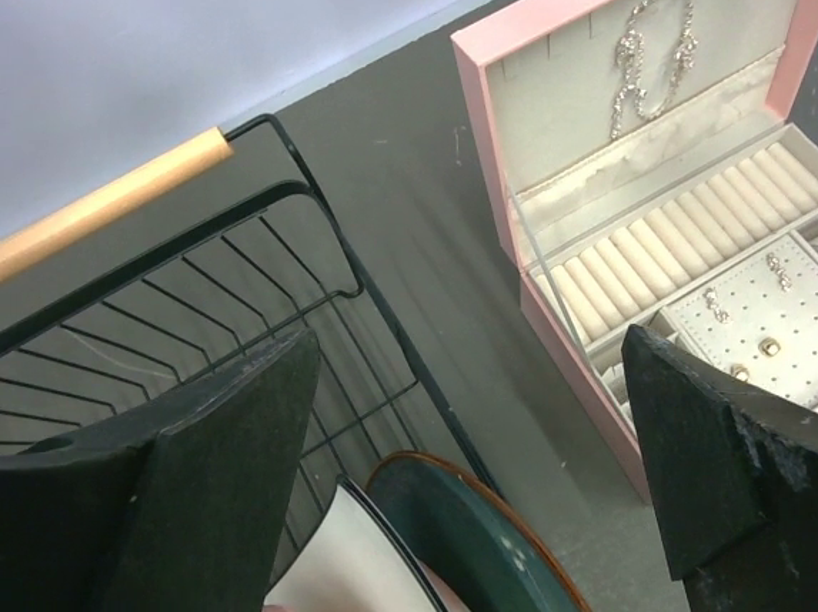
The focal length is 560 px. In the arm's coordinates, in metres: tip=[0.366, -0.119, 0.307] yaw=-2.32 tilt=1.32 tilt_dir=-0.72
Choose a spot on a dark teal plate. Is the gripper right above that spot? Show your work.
Dark teal plate: at (454, 525)
Going straight down, the gripper lands at: (510, 465)
Offset right in the picture ≈ -0.022 m
Offset up in the picture ≈ -0.042 m
Picture right, in the arm's axes = (cos(yaw), sin(yaw)) = (cos(-2.32), sin(-2.32)) = (-0.681, -0.732)
Picture up, in the arm's axes = (-sin(yaw), cos(yaw)) = (0.732, -0.681)
Move = offset right × picture right + offset up × picture up = -0.022 × (-0.681, -0.732) + (-0.042) × (0.732, -0.681) = (-0.016, 0.045) m
Target = tip + move = (0.366, -0.119) + (-0.016, 0.045) = (0.350, -0.074) m
Length of the move = √((-0.016)² + 0.045²) = 0.048 m
Lined up (within 0.02 m)? 0.048 ≥ 0.02, so no
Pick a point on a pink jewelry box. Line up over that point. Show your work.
Pink jewelry box: at (568, 184)
Going straight down, the gripper lands at: (510, 465)
Offset right in the picture ≈ 0.047 m
Offset up in the picture ≈ 0.158 m
Picture right, in the arm's axes = (cos(yaw), sin(yaw)) = (cos(-2.32), sin(-2.32)) = (-0.681, -0.732)
Picture up, in the arm's axes = (-sin(yaw), cos(yaw)) = (0.732, -0.681)
Move = offset right × picture right + offset up × picture up = 0.047 × (-0.681, -0.732) + 0.158 × (0.732, -0.681) = (0.084, -0.142) m
Target = tip + move = (0.366, -0.119) + (0.084, -0.142) = (0.450, -0.261) m
Length of the move = √(0.084² + (-0.142)²) = 0.165 m
Lined up before moving (within 0.02 m)? 0.165 ≥ 0.02, so no
